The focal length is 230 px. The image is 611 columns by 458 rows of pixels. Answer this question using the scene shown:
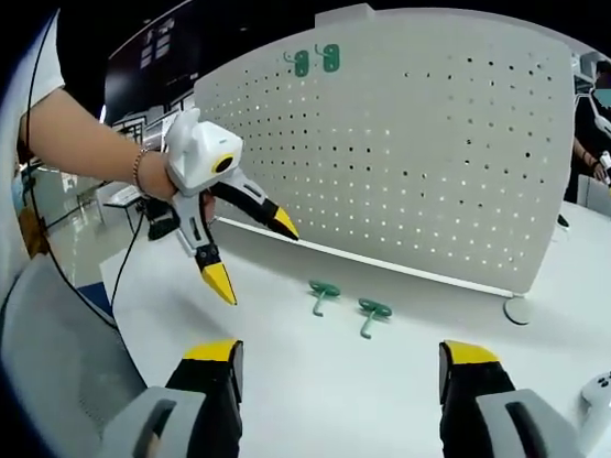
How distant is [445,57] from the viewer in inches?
6.99

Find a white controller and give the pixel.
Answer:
(604, 390)

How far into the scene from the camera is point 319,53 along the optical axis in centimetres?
26.4

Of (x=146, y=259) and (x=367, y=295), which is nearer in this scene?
(x=367, y=295)

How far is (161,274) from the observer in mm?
389

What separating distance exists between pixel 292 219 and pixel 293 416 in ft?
1.075

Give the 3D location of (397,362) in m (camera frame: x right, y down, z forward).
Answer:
(0.092, 0.140, 0.199)

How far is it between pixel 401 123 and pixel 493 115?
0.387ft

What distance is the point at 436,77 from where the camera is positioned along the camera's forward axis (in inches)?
7.73

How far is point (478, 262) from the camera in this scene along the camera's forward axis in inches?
9.96

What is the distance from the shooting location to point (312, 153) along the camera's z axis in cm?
34.7

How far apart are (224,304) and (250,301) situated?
0.133ft

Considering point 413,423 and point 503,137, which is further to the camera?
point 503,137

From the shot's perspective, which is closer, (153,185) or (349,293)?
(153,185)

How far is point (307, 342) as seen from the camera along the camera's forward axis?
0.241 meters

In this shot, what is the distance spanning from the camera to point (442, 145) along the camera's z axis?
23.0 cm

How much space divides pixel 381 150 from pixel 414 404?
0.296 meters

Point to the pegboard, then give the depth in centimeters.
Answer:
(445, 163), 23.6 centimeters

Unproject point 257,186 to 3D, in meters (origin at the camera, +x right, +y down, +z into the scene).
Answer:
(-0.065, -0.056, 0.303)
